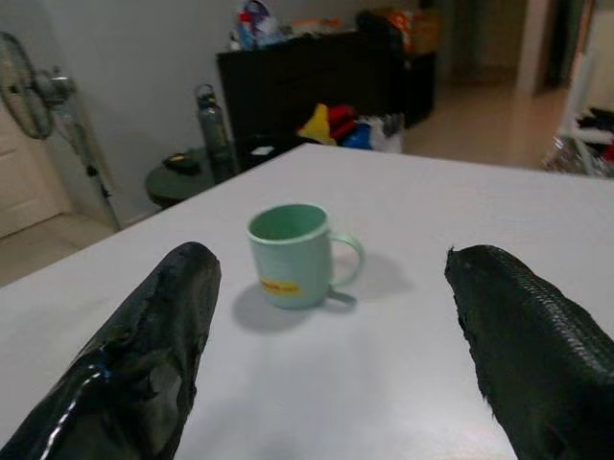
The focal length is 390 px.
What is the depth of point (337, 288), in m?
0.368
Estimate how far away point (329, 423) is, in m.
0.255
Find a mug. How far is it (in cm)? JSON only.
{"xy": [293, 253], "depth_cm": 31.1}
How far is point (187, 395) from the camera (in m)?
0.076
